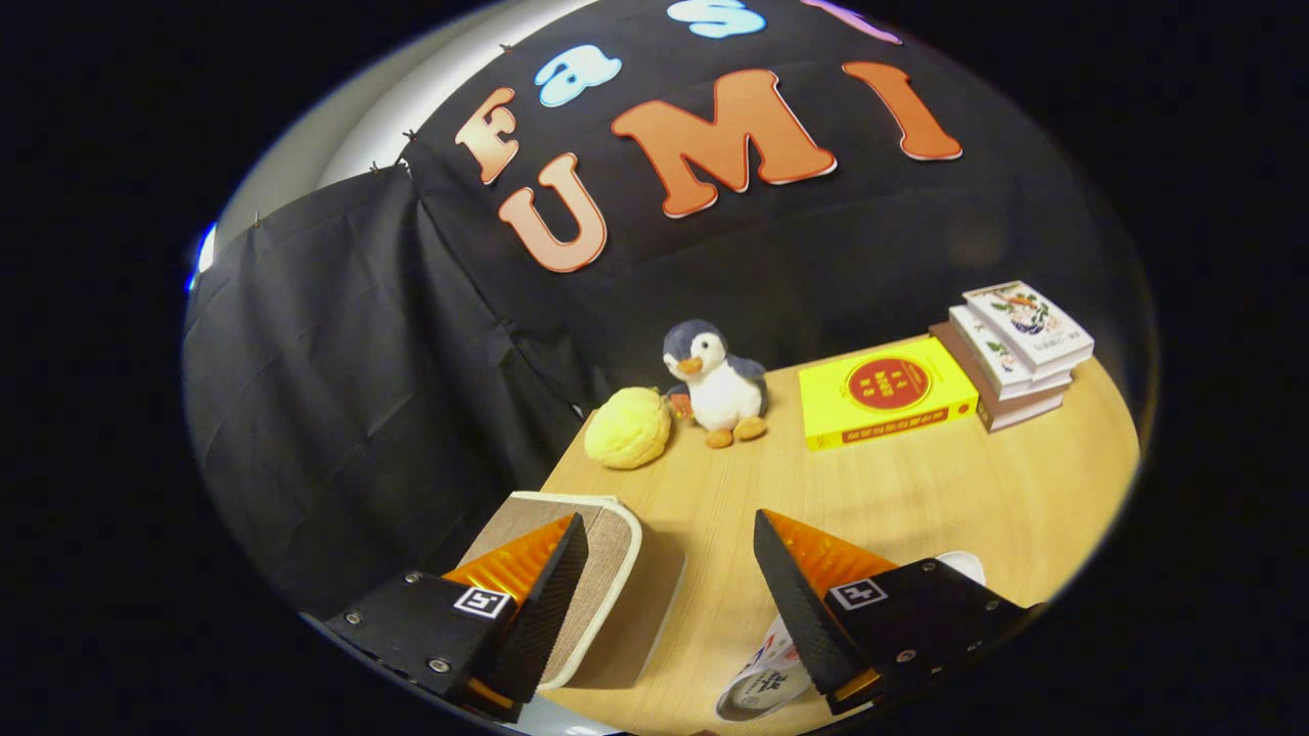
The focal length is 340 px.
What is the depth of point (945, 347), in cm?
42.0
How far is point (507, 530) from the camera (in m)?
0.333
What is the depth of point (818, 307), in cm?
63.4
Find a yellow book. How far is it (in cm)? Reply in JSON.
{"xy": [885, 392], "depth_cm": 42.7}
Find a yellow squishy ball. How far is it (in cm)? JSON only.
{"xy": [627, 428], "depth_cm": 55.5}
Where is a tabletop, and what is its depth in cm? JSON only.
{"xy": [920, 491], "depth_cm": 30.0}
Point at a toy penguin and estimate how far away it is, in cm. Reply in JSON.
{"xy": [716, 383], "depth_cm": 52.9}
